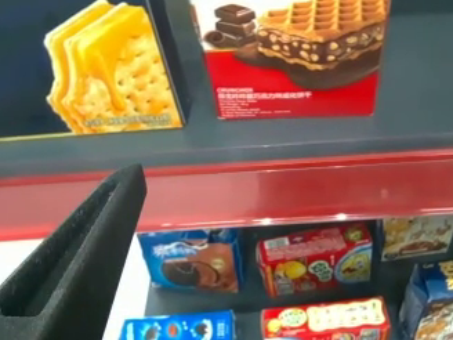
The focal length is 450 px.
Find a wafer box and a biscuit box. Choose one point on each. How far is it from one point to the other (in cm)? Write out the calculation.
Wafer box: pixel (289, 10), depth ≈ 21.8 cm
Biscuit box: pixel (329, 331), depth ≈ 49.6 cm
Offset across the image ≈ 23.4 cm
Depth offset = 49.6 - 21.8 = 27.8 cm
Straight-line distance = sqrt(offset across the image^2 + depth offset^2) = sqrt(23.4^2 + 27.8^2) = 36.3 cm
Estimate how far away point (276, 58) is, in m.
0.237
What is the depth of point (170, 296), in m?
0.612
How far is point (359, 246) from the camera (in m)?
0.560
